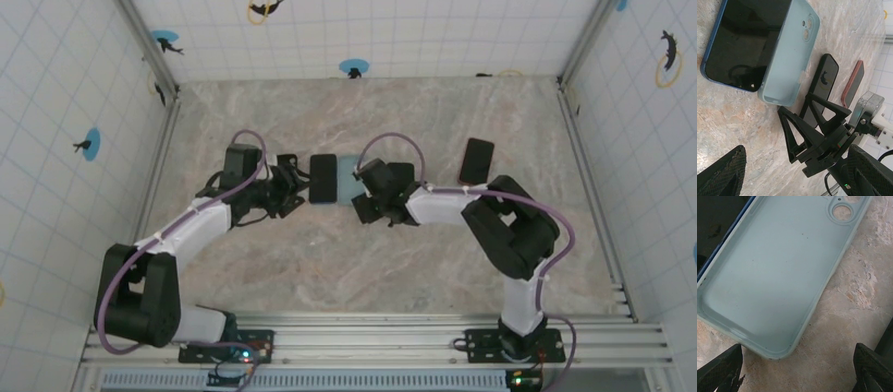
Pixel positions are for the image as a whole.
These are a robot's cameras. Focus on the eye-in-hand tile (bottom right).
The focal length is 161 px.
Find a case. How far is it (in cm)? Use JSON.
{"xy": [773, 273], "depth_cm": 11.3}
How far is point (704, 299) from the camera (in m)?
0.109
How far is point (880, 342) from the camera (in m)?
0.102
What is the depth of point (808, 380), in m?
0.099
